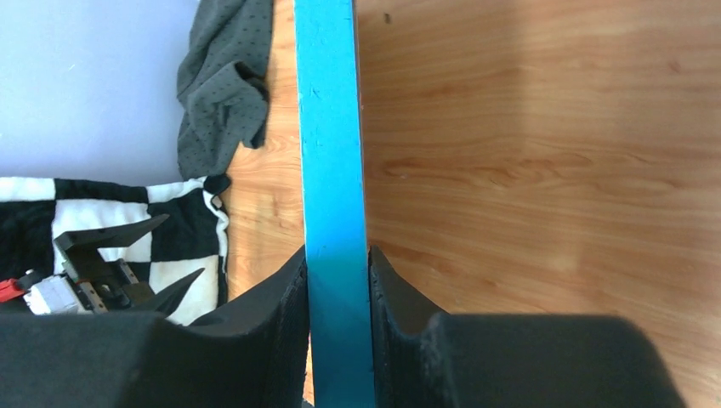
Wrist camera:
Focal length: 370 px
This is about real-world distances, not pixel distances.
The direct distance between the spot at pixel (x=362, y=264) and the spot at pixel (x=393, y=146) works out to 0.311 metres.
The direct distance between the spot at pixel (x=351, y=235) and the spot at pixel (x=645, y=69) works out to 0.263 metres.
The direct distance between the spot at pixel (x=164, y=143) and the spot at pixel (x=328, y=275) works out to 0.841 metres.
